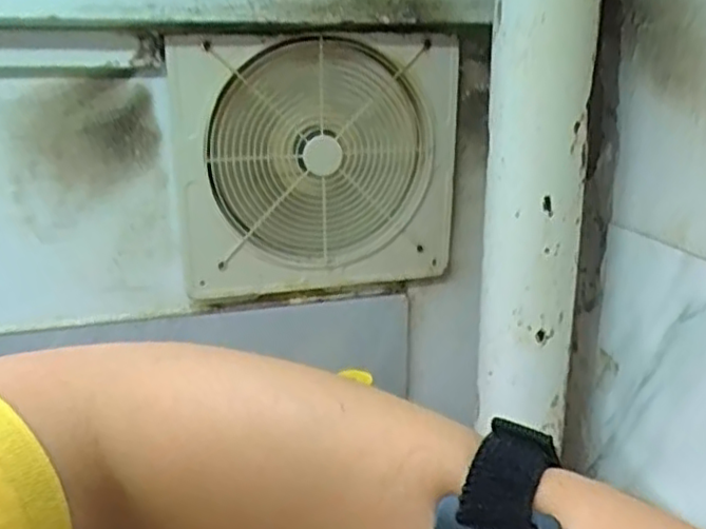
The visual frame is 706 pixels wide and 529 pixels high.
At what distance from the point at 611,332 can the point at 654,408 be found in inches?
4.33

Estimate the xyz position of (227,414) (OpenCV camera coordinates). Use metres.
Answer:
(-0.039, 0.047, 0.224)

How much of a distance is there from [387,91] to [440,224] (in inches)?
7.92

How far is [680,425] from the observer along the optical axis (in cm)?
80.6

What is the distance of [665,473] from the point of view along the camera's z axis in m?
0.840

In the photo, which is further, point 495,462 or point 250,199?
point 250,199

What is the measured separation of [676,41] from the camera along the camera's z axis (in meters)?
0.773

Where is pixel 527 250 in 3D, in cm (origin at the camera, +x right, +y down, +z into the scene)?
(19.8, -1.6, 82.2)

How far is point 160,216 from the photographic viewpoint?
3.032 ft

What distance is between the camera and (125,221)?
3.009ft

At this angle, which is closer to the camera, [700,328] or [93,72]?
[700,328]

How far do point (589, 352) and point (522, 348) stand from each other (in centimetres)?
17.9

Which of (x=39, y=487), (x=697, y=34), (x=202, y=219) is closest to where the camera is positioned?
(x=39, y=487)

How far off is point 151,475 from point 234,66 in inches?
30.41

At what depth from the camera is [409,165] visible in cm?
98.2

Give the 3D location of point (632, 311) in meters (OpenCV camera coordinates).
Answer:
(0.338, 0.057, 0.872)

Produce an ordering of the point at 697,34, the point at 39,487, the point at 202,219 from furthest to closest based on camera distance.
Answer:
the point at 202,219 > the point at 697,34 > the point at 39,487

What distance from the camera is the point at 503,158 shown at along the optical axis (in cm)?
80.8

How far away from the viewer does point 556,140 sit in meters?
0.781

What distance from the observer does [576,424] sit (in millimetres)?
1007

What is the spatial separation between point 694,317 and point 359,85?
1.582ft

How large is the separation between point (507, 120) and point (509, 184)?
2.80 inches

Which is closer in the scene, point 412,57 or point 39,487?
point 39,487
